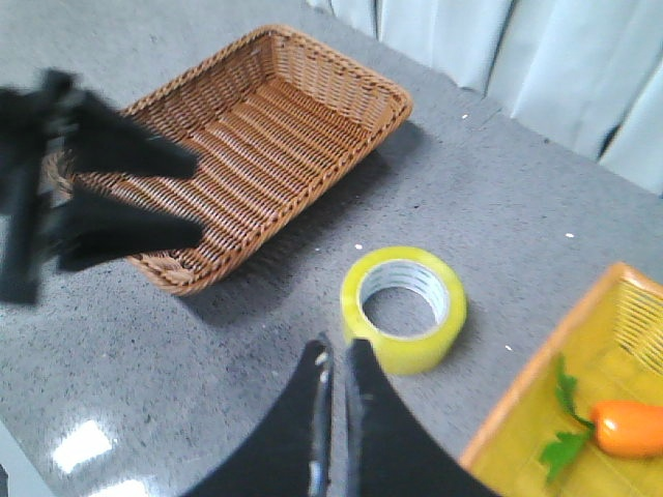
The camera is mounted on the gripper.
the point at column 569, row 387 distance from lens:
407 millimetres
nearest to cam (the point at column 298, row 434|the point at column 330, row 33):
The point at column 298, row 434
the point at column 188, row 53 z distance from camera:
720 millimetres
camera-nearest of the point at column 79, row 17 and the point at column 66, row 262:
The point at column 66, row 262
the point at column 2, row 207 distance from lens:
232 millimetres
d(the point at column 298, row 434, the point at column 66, row 262):
214 millimetres
estimated 3D distance, the point at column 569, row 387 to the point at column 188, row 53:
631 millimetres
